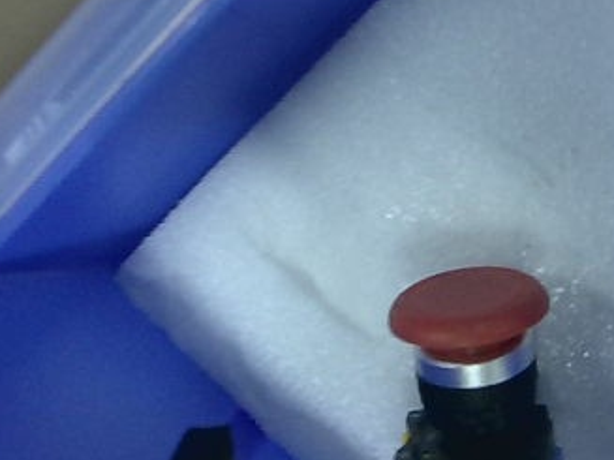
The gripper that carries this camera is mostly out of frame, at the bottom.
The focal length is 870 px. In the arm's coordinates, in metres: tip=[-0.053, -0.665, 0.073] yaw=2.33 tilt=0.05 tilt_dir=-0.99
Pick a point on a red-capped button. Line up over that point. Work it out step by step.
Red-capped button: pixel (468, 316)
Going straight down, the gripper lands at: (490, 401)
Error right in the image ~ -0.005 m
Error up in the image ~ 0.018 m
Image right, in the arm's axes = (cos(yaw), sin(yaw)) = (cos(2.33), sin(2.33)) = (-0.688, 0.725)
Image up, in the arm's axes = (-sin(yaw), cos(yaw)) = (-0.725, -0.688)
Move = error right * image right + error up * image up = -0.005 * (-0.688, 0.725) + 0.018 * (-0.725, -0.688) = (-0.010, -0.016) m
Goal = tip + move = (-0.053, -0.665) + (-0.010, -0.016) = (-0.063, -0.681) m
Length of the move = sqrt((-0.010)**2 + (-0.016)**2) = 0.019 m
Lined up to begin with (within 0.02 m)? 0.019 < 0.02, so yes
